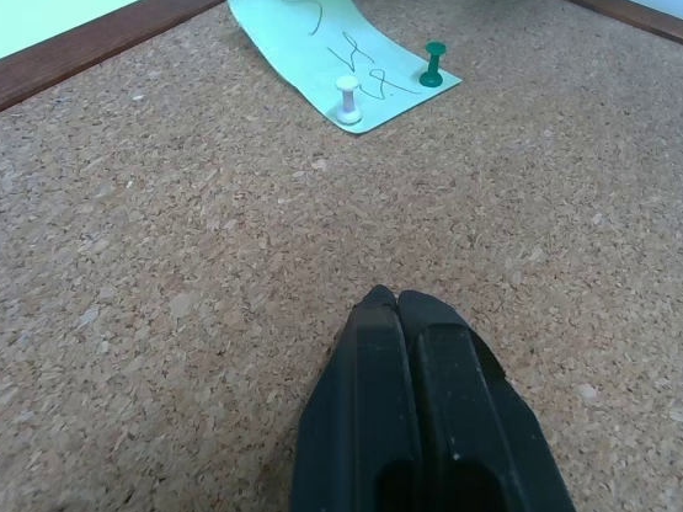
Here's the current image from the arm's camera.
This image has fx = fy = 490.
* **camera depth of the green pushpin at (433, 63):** 6.2 in
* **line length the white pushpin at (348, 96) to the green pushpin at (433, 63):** 1.4 in
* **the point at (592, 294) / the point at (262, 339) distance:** 3.1 in
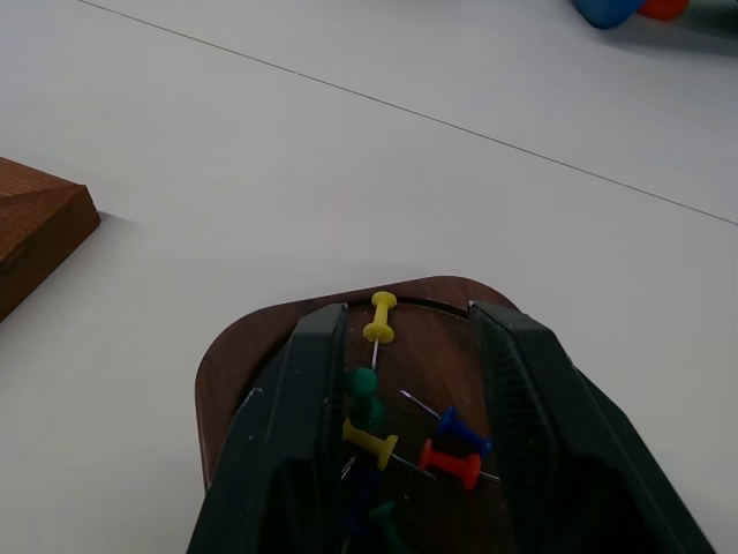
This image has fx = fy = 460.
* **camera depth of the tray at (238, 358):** 4.5 in
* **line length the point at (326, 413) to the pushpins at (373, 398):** 2.0 in
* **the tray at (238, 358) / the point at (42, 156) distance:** 4.5 in
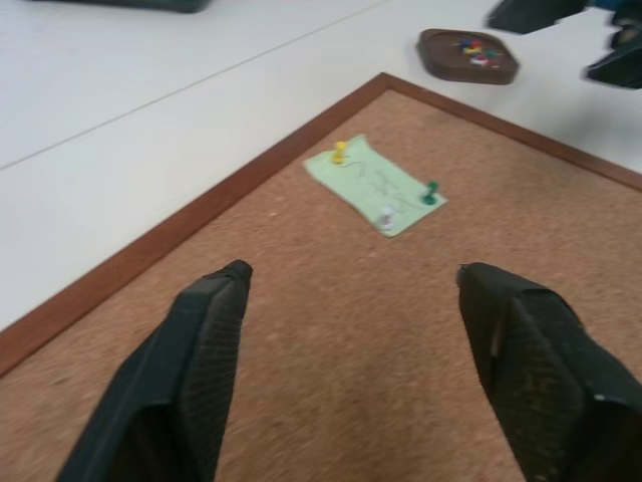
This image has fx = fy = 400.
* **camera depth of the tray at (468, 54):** 14.6 in
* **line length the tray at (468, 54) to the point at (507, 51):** 1.7 in
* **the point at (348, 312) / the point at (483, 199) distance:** 4.7 in
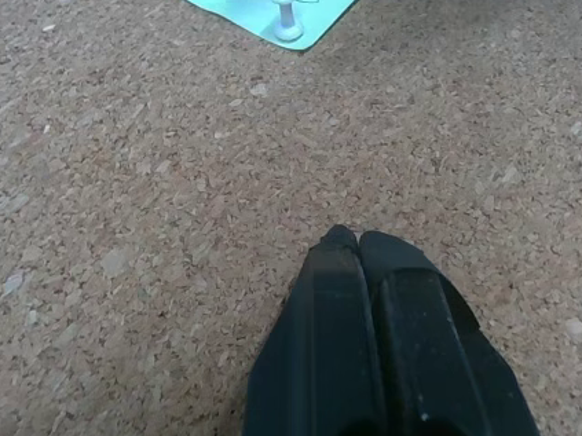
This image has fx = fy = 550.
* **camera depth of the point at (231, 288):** 4.0 in
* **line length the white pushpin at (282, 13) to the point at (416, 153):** 2.1 in
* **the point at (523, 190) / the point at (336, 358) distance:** 2.9 in
